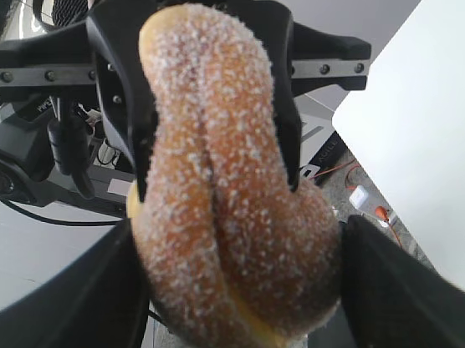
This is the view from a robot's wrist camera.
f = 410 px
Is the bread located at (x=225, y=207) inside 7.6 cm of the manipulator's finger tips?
Yes.

